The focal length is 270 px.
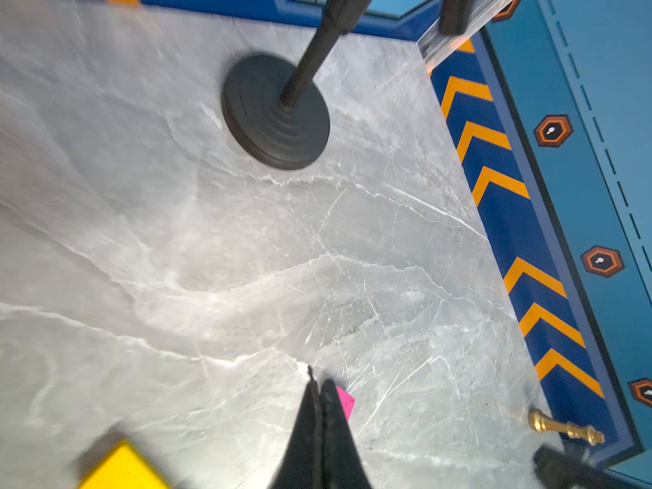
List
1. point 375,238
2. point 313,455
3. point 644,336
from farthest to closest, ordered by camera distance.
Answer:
point 644,336 → point 375,238 → point 313,455

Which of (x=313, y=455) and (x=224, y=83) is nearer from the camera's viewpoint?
(x=313, y=455)

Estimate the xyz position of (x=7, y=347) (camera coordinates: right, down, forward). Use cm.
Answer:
(-18.9, 5.7, 16.1)

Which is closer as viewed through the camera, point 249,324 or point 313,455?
point 313,455

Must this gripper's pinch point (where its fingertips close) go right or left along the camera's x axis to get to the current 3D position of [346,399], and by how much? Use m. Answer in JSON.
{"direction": "right", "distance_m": 0.021}

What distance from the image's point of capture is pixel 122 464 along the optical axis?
169mm

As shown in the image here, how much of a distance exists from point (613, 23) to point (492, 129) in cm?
17.0

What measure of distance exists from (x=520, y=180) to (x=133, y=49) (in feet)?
1.818

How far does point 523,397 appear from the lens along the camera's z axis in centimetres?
43.4

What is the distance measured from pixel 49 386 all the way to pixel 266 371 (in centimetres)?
13.9

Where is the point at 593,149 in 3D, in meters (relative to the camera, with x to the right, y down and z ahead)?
(0.385, -0.128, 0.397)

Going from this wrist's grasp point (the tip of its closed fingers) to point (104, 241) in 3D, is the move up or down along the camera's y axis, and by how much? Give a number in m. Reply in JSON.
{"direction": "up", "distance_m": 0.051}

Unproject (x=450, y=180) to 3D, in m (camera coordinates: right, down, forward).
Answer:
(0.197, -0.095, 0.436)

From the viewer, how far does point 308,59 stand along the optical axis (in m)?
0.230

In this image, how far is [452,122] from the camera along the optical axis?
53.0 cm

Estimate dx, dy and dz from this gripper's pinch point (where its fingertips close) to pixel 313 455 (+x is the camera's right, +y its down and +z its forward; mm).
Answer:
(-2, -3, -31)

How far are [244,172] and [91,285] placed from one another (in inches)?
5.59

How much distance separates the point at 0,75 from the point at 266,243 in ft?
0.686

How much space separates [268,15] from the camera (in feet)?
1.014

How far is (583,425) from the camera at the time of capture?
1.638 ft

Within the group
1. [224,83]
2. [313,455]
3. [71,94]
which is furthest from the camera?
[224,83]

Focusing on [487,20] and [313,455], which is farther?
[487,20]

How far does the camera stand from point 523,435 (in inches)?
16.26

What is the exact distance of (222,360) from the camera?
0.220 metres

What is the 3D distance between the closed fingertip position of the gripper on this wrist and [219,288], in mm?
160

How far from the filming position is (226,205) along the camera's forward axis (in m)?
0.244

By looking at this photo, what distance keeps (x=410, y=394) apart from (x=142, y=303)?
11.20 inches
